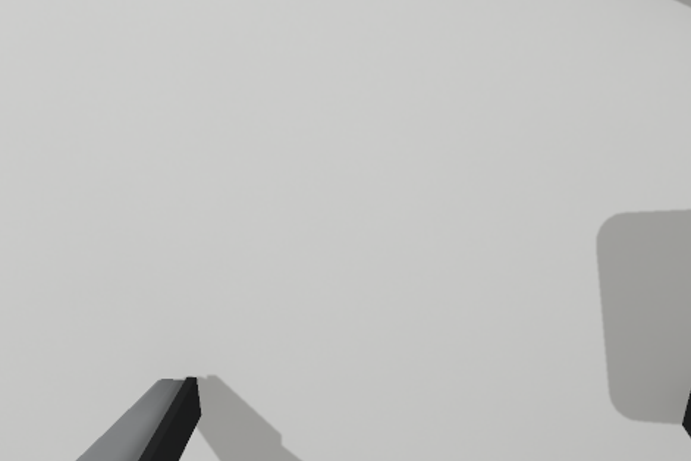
Prompt: How far is the point at 231,146 from the end effector fingertips? A rough figure will do.
Response: About 2 in.

